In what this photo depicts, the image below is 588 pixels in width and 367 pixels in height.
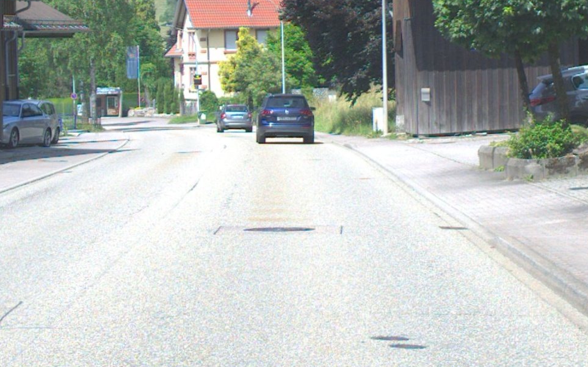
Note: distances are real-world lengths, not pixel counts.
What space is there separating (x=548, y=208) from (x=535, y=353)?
13443 millimetres

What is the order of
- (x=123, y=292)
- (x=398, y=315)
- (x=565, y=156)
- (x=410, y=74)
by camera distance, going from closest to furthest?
(x=398, y=315)
(x=123, y=292)
(x=565, y=156)
(x=410, y=74)

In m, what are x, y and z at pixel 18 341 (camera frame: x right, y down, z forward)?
(-1.71, 0.97, 13.00)

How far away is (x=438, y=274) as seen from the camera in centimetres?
1792

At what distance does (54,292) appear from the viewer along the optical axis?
1633 centimetres

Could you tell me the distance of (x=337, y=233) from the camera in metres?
23.0

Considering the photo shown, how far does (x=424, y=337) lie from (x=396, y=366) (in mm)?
1484

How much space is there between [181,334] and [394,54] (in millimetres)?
61591

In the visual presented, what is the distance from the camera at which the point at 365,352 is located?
12544 mm

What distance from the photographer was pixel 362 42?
76.2 m

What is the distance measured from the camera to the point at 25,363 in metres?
11.8

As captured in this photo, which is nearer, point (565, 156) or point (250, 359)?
point (250, 359)

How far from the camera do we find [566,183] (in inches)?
1207

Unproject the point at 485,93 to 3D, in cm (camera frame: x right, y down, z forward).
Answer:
(557, -260, 6086)

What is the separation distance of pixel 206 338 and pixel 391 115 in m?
56.6

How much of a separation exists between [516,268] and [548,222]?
5.48 m

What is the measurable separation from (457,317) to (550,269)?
341cm

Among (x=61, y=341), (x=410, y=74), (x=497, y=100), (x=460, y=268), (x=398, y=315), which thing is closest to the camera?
(x=61, y=341)

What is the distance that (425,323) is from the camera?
14155 mm

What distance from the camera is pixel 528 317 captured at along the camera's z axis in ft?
47.8

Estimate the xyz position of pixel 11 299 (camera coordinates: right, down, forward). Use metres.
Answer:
(-2.15, 0.88, 15.96)

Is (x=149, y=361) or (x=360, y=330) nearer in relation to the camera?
(x=149, y=361)

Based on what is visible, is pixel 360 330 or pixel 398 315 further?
pixel 398 315
